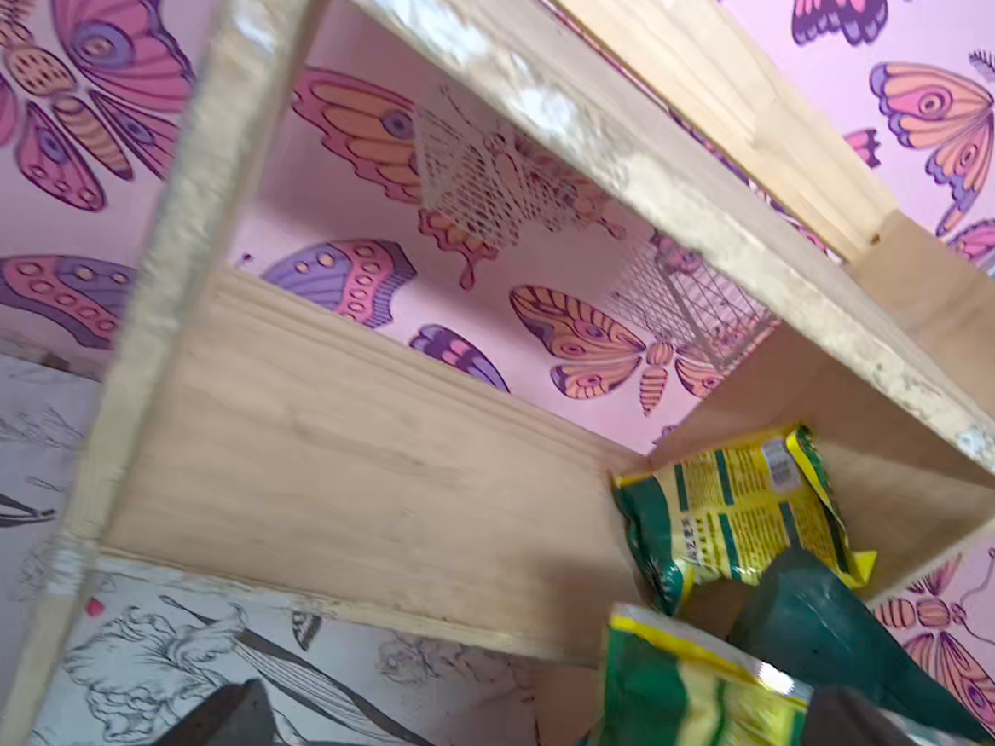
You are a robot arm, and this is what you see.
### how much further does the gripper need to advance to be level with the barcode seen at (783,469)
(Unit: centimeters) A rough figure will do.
26 cm.

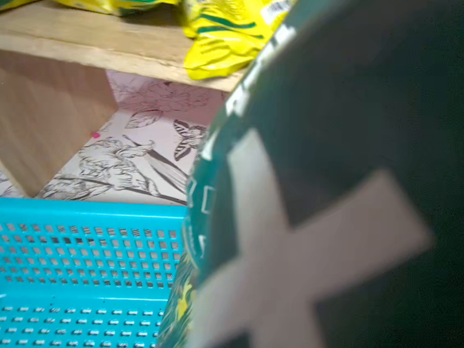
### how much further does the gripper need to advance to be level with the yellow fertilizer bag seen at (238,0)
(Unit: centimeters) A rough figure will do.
16 cm.

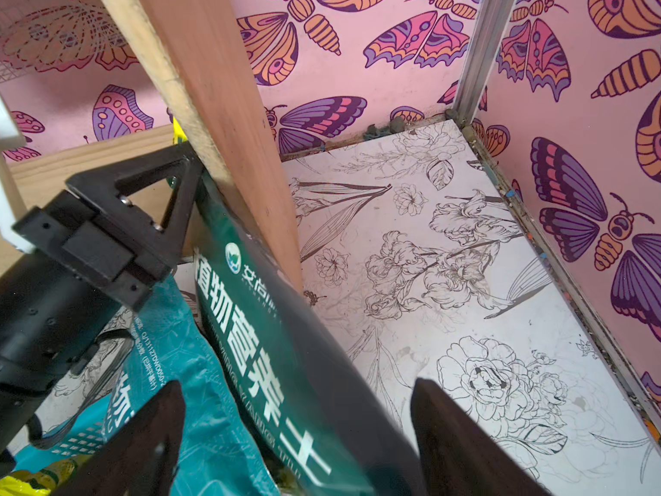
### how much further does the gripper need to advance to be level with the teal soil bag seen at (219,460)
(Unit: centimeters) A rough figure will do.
4 cm.

